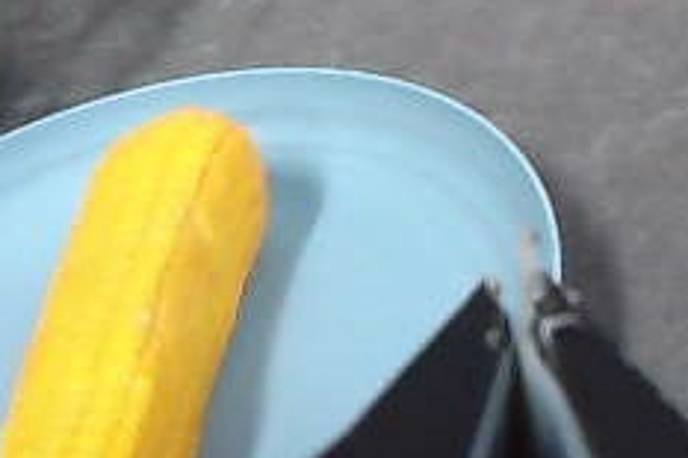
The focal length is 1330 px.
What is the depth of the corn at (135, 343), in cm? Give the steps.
True size ≈ 4.0 cm
Edge pixels: (41, 314), (221, 371)
Size in pixels = sqrt((221 - 41)^2 + (371 - 314)^2) = 189 px
Distance from the camera = focal length * true size / size in pixels = 1330 * 4.0 / 189 = 28.1 cm
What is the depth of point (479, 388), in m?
0.104
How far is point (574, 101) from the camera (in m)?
0.384
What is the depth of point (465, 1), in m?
0.445
